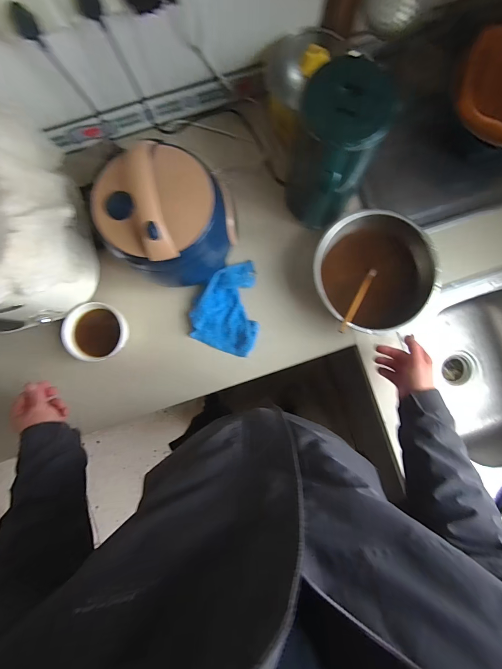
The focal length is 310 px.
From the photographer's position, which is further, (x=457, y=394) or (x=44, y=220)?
(x=457, y=394)

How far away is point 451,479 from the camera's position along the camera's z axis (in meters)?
0.391

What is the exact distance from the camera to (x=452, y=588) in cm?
19.0

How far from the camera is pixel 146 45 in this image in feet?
1.649

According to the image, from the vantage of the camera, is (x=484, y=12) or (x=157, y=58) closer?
(x=157, y=58)

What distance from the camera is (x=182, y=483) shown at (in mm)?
312

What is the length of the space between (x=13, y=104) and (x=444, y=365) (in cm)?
108.1

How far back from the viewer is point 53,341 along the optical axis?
0.674 metres

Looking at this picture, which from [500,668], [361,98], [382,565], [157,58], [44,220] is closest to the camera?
[500,668]

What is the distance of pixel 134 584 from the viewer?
0.695 feet

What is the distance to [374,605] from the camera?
0.188 metres

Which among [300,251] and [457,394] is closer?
[300,251]

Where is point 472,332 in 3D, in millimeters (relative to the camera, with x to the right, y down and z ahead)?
(598, -8, 794)

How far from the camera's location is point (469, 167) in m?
0.632

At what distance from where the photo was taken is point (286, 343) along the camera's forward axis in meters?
0.655

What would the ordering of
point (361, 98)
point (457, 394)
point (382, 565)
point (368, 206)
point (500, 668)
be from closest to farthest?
1. point (500, 668)
2. point (382, 565)
3. point (361, 98)
4. point (368, 206)
5. point (457, 394)

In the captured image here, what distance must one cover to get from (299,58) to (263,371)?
586mm

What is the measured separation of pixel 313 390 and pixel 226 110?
1074mm

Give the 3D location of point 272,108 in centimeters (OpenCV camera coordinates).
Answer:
(4.8, -44.8, 60.1)

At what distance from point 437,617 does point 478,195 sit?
782 mm

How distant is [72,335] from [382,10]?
0.797 meters

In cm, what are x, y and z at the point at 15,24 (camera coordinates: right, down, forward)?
(-29.6, -39.5, 40.8)

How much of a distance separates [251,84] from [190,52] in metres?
0.163
